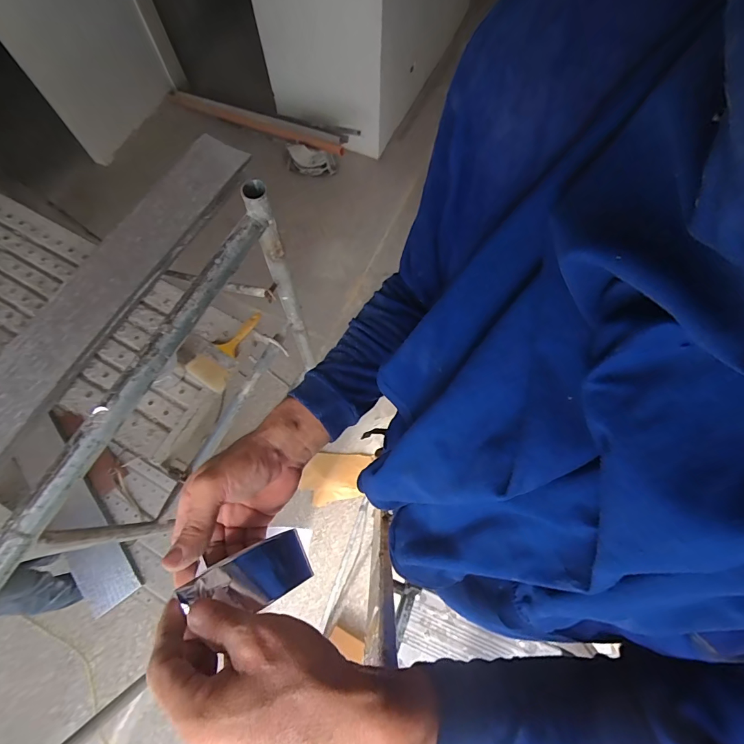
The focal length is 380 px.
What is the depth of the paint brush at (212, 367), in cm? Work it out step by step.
Edges: (184, 369), (260, 318)
True size parallel to the image plane ≈ 23.3 cm
Size in pixels = √((260 − 184)² + (369 − 318)²) = 92 px
Depth = focal length × true size / size in pixels = 380 × 23.3 / 92 = 96.2 cm
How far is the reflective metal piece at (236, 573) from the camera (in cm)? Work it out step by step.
Edges: (183, 613), (306, 553)
True size parallel to the image plane ≈ 11.7 cm
Size in pixels = √((306 − 183)² + (613 − 553)²) = 137 px
Depth = focal length × true size / size in pixels = 380 × 11.7 / 137 = 32.5 cm
